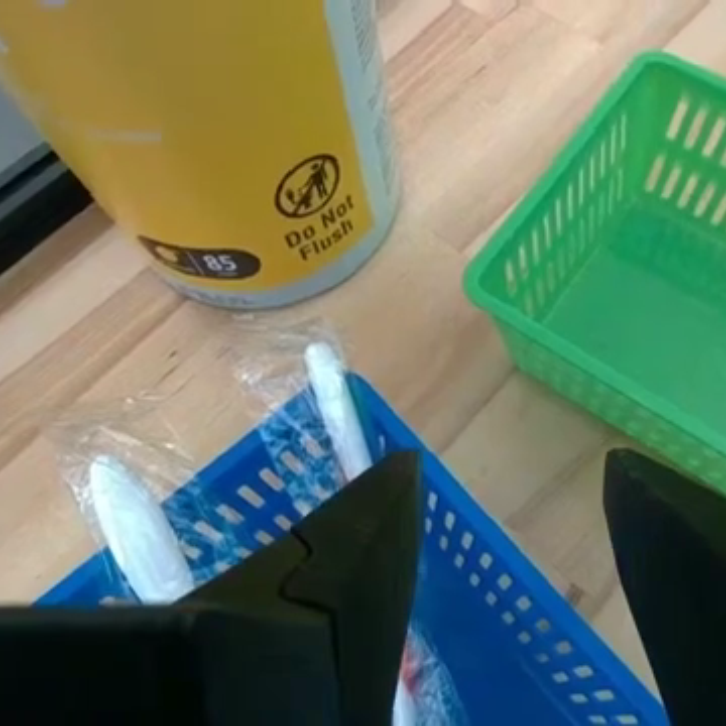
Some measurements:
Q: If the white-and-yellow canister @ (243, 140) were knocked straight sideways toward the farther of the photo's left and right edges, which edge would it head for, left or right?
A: right
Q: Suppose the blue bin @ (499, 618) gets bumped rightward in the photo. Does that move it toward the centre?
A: no
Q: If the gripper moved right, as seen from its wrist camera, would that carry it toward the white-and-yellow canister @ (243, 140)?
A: no
